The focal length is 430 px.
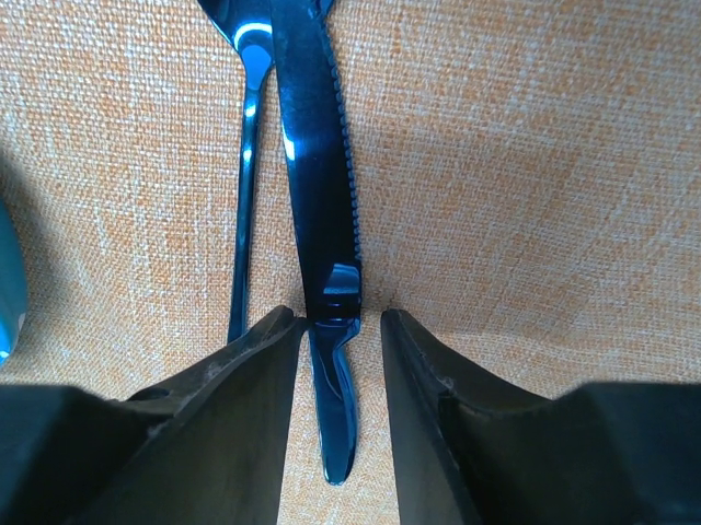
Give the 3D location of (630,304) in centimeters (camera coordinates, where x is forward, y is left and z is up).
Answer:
(14.1, -9.3, -1.5)

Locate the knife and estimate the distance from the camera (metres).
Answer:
(318, 163), 0.122 metres

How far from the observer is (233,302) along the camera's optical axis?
0.517 ft

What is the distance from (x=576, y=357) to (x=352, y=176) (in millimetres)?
106

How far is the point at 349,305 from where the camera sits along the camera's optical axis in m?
0.149

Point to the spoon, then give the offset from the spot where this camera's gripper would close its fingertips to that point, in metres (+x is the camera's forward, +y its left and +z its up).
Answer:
[245, 196], offset (-0.017, 0.029, 0.038)

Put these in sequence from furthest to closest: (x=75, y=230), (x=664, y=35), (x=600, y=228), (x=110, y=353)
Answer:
(x=110, y=353) > (x=75, y=230) > (x=600, y=228) > (x=664, y=35)

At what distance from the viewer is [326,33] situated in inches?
4.16

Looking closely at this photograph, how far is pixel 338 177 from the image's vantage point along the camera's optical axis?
124mm

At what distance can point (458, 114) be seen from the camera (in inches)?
4.49

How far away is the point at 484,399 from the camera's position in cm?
7.0

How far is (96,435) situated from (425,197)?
0.354ft

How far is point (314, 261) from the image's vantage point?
140 mm

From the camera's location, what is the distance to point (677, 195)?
11.9 centimetres

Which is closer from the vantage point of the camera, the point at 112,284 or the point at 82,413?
the point at 82,413

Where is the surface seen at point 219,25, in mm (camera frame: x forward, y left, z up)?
(107, 32, 59)

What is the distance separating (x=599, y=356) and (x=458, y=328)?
5.2 cm

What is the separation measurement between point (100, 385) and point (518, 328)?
18.6 centimetres

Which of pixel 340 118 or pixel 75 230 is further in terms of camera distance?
pixel 75 230
